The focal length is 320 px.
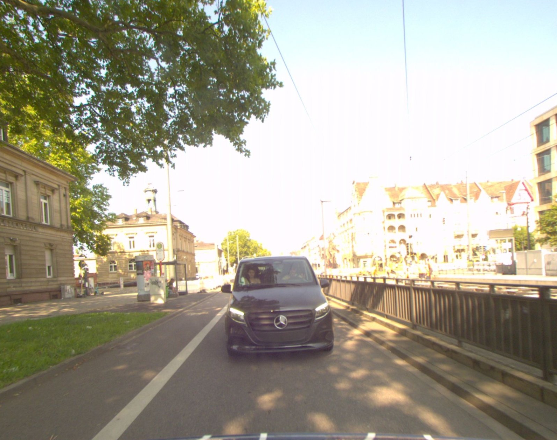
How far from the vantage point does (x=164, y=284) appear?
55.6 feet

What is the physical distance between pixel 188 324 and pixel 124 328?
2103 millimetres

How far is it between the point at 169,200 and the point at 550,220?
3608 cm

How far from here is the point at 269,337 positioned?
202 inches

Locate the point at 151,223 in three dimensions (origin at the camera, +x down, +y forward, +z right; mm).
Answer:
(794, 52082, -21074)

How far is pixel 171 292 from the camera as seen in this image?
68.7ft

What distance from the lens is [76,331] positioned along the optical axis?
8597mm

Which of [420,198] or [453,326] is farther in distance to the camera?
[420,198]

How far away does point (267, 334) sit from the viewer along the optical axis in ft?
15.7

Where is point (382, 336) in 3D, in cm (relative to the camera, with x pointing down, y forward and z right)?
(251, 665, 222)

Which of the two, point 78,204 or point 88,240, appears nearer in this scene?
point 78,204

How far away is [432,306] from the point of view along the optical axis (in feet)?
16.7

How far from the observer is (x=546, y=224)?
33.2 meters

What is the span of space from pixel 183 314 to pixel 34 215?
1543 centimetres

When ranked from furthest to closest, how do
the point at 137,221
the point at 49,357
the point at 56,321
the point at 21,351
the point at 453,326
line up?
the point at 137,221
the point at 56,321
the point at 21,351
the point at 49,357
the point at 453,326

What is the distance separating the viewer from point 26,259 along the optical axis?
64.4 feet

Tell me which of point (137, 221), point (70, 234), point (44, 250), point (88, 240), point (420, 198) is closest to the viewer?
point (44, 250)

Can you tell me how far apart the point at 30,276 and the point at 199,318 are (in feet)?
50.2

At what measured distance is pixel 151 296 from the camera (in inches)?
657

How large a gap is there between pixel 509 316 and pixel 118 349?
293 inches

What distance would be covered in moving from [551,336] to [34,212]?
26.7 meters

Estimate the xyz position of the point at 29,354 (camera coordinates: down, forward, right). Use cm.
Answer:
(275, 595, -513)

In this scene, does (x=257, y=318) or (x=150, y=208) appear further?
(x=150, y=208)
